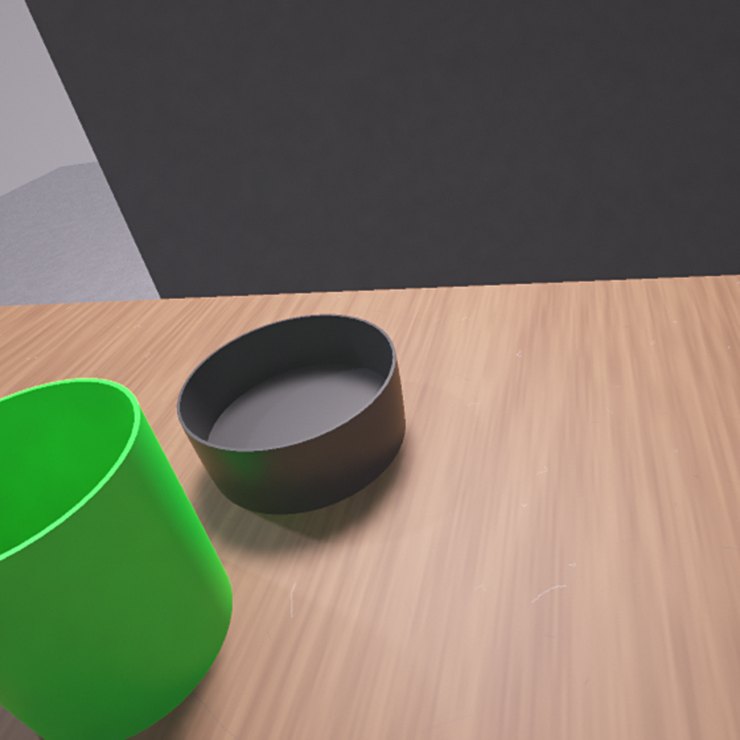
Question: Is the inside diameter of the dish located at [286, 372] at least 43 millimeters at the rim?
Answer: Yes.

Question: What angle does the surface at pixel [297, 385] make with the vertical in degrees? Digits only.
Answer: 90

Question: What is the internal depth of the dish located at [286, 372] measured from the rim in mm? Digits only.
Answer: 28

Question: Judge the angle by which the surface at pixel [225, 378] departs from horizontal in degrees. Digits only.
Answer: 88

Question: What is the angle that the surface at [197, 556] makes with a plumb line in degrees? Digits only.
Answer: 1

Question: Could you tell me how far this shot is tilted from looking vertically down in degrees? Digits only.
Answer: 55

